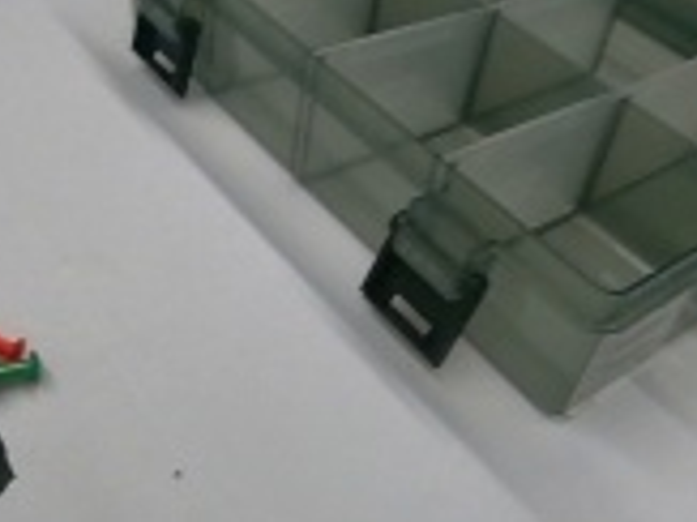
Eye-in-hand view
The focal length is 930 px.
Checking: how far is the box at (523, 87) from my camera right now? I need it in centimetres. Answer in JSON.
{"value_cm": 26.3}
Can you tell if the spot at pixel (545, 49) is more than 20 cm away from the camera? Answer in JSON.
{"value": true}
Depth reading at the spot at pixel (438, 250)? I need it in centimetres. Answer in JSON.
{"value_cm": 20.2}
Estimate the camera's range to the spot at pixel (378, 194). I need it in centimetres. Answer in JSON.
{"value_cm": 22.6}
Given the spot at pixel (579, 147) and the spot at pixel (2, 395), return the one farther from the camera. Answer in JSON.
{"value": "spot at pixel (579, 147)"}
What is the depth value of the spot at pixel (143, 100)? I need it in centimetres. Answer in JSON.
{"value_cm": 27.5}
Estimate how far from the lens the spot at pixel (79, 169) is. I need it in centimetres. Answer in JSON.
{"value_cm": 24.8}
